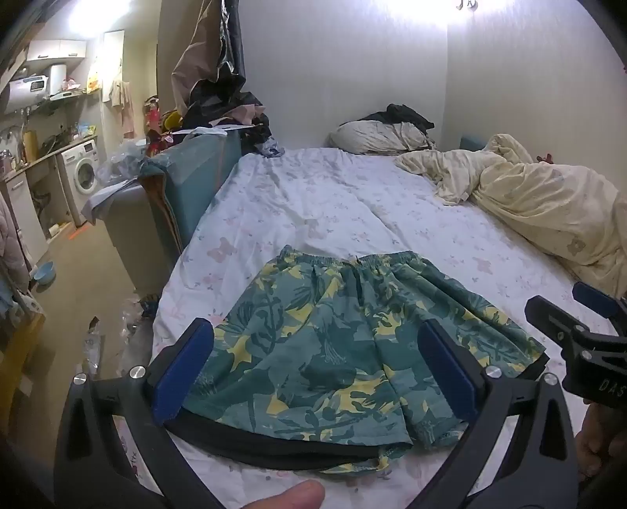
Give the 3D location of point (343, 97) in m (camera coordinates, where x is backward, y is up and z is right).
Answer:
(-1.360, 1.021, 0.190)

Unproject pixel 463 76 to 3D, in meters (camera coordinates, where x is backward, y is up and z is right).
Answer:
(-1.099, 1.219, 1.036)

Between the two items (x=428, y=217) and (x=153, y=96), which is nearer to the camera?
(x=428, y=217)

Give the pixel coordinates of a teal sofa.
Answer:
(188, 184)

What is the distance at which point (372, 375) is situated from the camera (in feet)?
0.915

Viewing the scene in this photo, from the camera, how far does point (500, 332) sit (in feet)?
1.020

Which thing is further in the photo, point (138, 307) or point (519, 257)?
point (138, 307)

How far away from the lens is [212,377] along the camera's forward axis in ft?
0.815

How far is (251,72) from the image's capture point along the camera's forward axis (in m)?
1.179

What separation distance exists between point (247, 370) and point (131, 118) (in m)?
3.036

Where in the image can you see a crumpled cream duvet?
(541, 200)

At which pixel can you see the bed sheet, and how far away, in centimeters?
(333,204), 72.9 centimeters

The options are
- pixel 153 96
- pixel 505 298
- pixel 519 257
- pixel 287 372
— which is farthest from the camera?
pixel 153 96

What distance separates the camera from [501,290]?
404mm

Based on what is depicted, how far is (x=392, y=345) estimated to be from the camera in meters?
0.317

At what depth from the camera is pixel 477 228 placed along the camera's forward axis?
62.6 centimetres

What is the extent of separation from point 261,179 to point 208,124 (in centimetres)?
35.5

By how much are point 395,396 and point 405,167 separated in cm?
118.9

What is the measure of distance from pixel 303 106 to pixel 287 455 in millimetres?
1657

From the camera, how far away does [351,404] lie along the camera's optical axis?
242 mm
